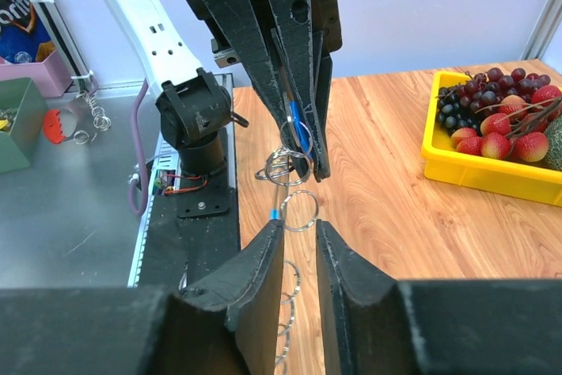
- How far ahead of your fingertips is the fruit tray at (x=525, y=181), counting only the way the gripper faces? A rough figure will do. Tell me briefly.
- 8 inches in the pointing direction.
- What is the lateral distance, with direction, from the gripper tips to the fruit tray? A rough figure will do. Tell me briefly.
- From here, 12 inches to the right.
